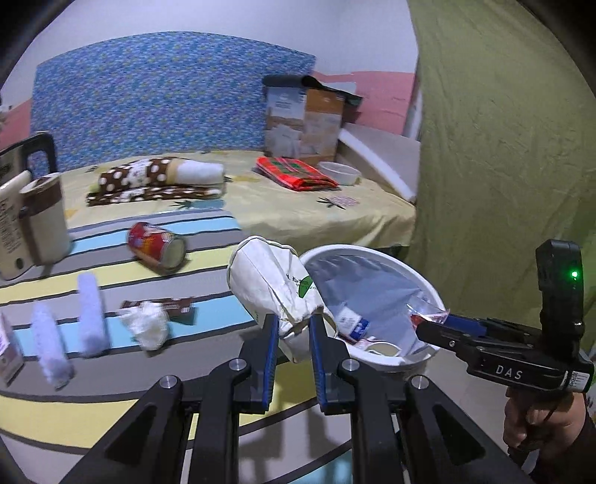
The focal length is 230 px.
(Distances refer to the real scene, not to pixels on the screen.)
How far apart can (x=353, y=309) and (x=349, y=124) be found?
4.107ft

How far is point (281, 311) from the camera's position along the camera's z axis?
0.415 feet

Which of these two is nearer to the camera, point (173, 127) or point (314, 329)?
point (314, 329)

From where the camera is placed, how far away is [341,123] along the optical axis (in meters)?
1.244

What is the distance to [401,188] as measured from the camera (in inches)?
39.23

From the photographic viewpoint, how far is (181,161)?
629mm

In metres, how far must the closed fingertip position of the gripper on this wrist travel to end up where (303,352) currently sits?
0.021

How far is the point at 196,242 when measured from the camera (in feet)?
1.098

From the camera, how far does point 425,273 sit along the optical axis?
95.2 centimetres

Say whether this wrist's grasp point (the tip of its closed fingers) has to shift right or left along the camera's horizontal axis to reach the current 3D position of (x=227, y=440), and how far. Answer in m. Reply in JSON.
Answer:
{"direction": "left", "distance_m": 0.018}

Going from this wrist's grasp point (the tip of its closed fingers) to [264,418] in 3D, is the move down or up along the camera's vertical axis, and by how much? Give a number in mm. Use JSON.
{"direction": "down", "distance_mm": 91}

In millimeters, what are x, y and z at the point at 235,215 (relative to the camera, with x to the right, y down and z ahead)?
(-162, -123, 603)

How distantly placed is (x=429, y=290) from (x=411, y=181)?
2.770 ft

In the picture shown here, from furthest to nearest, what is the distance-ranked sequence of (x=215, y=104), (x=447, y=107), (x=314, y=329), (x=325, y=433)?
(x=215, y=104) → (x=447, y=107) → (x=325, y=433) → (x=314, y=329)

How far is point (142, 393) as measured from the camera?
0.452 ft

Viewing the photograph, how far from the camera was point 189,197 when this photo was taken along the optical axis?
65.3 cm

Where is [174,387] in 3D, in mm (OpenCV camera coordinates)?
(-41, 43, 62)

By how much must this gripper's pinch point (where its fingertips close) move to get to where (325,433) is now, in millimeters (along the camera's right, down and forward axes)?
(24, 104, 15)

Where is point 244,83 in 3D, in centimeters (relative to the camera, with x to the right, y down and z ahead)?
(-31.8, -110.8, 109.2)

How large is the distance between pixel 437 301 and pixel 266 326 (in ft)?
1.010

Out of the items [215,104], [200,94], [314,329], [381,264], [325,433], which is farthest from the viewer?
[215,104]

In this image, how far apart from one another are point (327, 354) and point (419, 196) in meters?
1.048

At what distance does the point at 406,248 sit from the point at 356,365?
1.064 metres

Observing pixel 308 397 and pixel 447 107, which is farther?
pixel 447 107

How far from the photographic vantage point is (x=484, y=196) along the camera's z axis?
67.6 cm

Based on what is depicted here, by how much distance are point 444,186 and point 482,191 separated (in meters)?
0.182

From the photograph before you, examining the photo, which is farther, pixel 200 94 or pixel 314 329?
pixel 200 94
